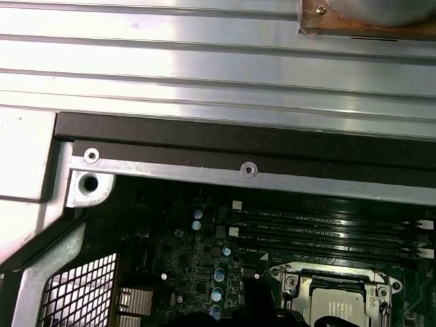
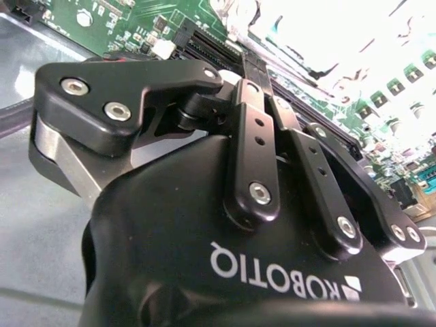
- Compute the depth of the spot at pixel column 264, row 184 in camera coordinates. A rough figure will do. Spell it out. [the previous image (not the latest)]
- Three inches
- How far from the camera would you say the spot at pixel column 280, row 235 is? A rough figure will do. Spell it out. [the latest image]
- Three inches
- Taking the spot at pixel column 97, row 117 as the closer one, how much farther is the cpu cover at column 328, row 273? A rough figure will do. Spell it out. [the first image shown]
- Five inches
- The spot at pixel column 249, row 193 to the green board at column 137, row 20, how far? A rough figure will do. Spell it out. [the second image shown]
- Four inches
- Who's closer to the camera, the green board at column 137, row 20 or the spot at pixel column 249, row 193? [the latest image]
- The spot at pixel column 249, row 193
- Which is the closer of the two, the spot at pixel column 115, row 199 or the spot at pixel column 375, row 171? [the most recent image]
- The spot at pixel column 115, row 199
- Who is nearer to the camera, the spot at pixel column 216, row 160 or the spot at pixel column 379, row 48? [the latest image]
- The spot at pixel column 216, row 160
